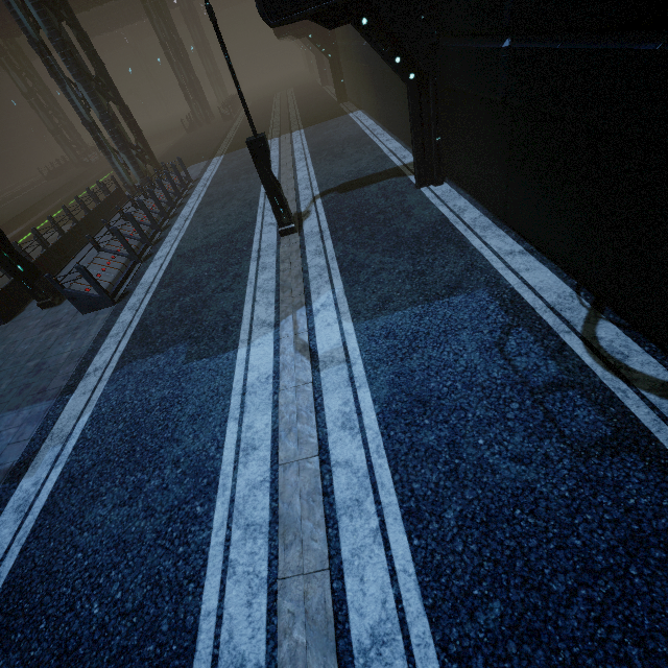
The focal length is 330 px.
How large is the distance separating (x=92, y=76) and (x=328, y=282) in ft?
57.9

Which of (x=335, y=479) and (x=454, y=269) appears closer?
(x=335, y=479)

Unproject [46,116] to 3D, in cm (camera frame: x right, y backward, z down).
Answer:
(-2692, -3127, -2037)

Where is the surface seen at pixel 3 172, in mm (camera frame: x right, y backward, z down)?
(-39532, -39969, -19297)

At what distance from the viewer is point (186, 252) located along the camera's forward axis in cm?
1059

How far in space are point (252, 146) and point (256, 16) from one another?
6931cm

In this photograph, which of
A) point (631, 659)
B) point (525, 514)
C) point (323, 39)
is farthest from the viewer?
point (323, 39)

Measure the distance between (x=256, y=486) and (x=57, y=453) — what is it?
3.86m

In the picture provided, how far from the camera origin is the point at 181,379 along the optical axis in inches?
243

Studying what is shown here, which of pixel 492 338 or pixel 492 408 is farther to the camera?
pixel 492 338

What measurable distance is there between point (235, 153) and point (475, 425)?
21.0m

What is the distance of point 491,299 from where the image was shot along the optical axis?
5625mm

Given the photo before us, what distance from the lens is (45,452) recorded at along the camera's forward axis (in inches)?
224

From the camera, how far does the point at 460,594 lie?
9.89 feet

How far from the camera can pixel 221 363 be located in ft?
20.3

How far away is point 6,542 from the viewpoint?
4.60 m

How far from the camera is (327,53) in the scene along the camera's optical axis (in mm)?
21203

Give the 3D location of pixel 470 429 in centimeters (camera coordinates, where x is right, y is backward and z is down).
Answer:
(167, -409, 117)

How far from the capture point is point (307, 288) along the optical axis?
7.34 m

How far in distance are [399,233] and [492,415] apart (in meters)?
5.19

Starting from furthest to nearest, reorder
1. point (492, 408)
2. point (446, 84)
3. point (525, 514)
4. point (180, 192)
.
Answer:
point (180, 192), point (446, 84), point (492, 408), point (525, 514)

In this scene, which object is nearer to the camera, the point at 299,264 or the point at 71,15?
the point at 299,264

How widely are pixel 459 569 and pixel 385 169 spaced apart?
11.4 metres
